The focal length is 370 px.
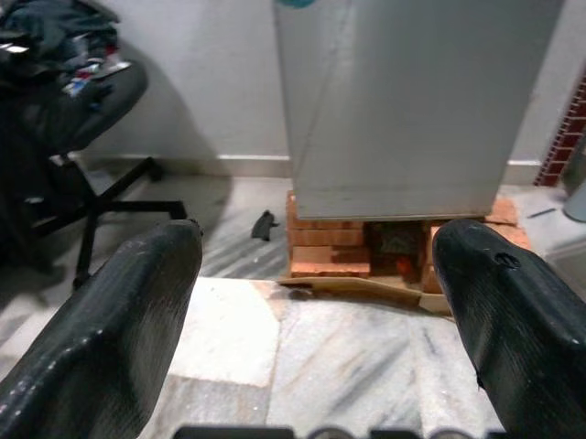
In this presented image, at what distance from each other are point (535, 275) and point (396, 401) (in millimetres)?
811

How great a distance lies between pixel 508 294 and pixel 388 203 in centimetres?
78.1

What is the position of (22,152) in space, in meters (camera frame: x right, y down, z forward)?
(-0.597, -0.142, 0.812)

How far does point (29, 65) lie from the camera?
0.813 meters

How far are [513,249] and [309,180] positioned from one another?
28.87 inches

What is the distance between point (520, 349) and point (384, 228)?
1.047 m

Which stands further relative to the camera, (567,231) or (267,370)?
(567,231)

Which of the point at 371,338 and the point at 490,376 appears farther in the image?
the point at 371,338

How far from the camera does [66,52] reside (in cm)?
93.0

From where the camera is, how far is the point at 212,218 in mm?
1228

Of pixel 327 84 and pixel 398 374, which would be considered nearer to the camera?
pixel 327 84

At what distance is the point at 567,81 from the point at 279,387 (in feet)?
3.541

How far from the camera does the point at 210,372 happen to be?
855 mm

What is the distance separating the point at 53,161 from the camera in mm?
862

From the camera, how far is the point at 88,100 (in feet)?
2.896

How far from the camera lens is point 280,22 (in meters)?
0.600

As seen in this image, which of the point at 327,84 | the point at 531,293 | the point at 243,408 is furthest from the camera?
the point at 243,408

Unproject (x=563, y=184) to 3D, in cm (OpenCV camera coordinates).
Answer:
(84.6, -10.5, 117.8)

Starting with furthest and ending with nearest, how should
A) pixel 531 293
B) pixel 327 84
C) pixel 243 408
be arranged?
pixel 243 408 > pixel 327 84 > pixel 531 293

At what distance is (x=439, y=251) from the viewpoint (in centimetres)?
9.7

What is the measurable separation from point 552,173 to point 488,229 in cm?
131.6

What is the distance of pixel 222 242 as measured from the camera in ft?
3.762

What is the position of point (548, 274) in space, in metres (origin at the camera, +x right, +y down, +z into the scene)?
(0.046, 0.011, 0.068)
